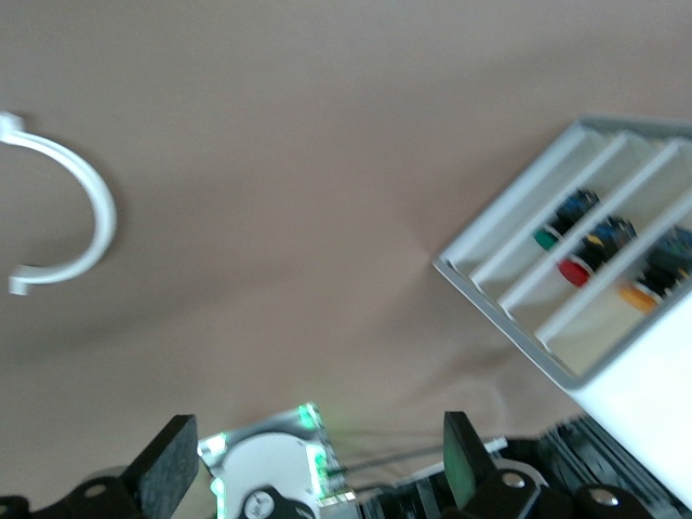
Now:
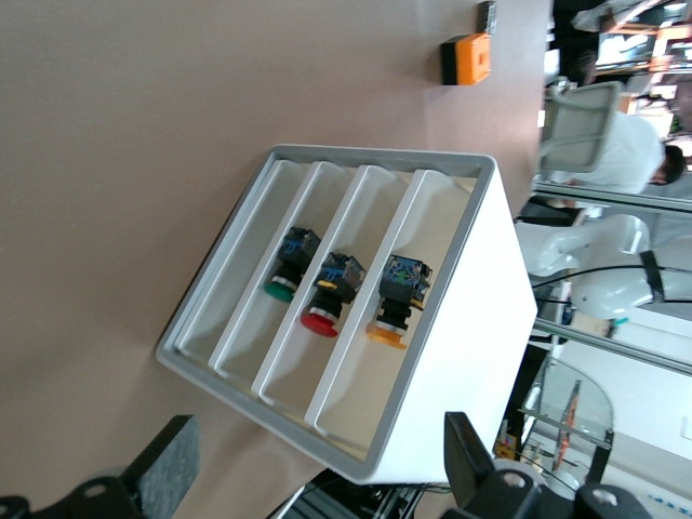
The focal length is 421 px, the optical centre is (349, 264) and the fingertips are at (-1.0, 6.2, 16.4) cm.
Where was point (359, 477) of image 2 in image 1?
[567, 387]
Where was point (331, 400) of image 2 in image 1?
[564, 332]
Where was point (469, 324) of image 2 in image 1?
out of view
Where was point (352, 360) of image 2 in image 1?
[597, 310]
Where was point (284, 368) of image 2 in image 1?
[530, 299]
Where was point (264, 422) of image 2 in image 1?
[504, 331]
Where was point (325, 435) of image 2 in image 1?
[551, 353]
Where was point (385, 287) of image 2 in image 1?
[655, 255]
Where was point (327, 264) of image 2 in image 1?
[601, 225]
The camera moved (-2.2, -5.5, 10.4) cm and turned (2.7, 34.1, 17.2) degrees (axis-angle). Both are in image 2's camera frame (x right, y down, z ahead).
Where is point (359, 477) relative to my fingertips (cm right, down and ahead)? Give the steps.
Same point in image 1: (567, 387)
Lens distortion: small
Without the rotation = (567, 387) rotated by (-2.7, -34.1, -17.2) degrees = (329, 365)
Parallax in y = 365 - 477 = -112 px
Pixels from centre = 365 - 264 = 101 px
Depth = (focal length × move down - pixels from centre × move ahead) / parallax = (421 × (-5.5) - 101 × 10.4) / (-112) = (-2315.5 - 1050.4) / (-112) = -3365.9 / (-112) = 30.1 cm
Right of the camera ≈ 0.7 cm
Down from the camera ≈ 15.4 cm
From the fingertips = (right, down, depth) - fingertips = (0.7, 15.4, 30.1) - (-1.0, 6.2, 16.4) = (1.7, 9.2, 13.7) cm
Between the fingers? no
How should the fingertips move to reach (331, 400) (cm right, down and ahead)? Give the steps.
Same point in image 1: (564, 332)
Lens distortion: small
Without the rotation = (564, 332) rotated by (-2.7, -34.1, -17.2) degrees = (313, 320)
Parallax in y = 320 - 400 = -80 px
Pixels from centre = 320 - 264 = 56 px
Depth = (focal length × move down - pixels from centre × move ahead) / parallax = (421 × (-5.5) - 56 × 10.4) / (-80) = (-2315.5 - 582.4) / (-80) = -2897.9 / (-80) = 36.2 cm
Right of the camera = (x - centre x) × depth / focal length = (331 - 349) × 36.2 / 421 = -1.5 cm
Down from the camera = (y - centre y) × depth / focal length = (400 - 264) × 36.2 / 421 = 11.7 cm
From the fingertips = (right, down, depth) - fingertips = (-1.5, 11.7, 36.2) - (-1.0, 6.2, 16.4) = (-0.5, 5.5, 19.8) cm
Between the fingers? no
